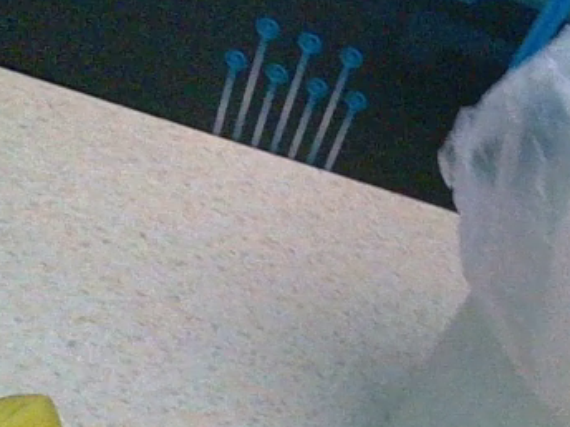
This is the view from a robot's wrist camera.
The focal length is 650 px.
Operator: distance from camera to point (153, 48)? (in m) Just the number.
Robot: 0.568
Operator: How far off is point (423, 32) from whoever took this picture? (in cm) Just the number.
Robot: 51.5
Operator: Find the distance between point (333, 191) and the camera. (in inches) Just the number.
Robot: 24.0
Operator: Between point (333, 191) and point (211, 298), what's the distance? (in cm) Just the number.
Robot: 17.6
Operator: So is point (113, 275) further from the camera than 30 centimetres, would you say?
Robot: Yes
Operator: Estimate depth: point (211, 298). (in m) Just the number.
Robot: 0.494
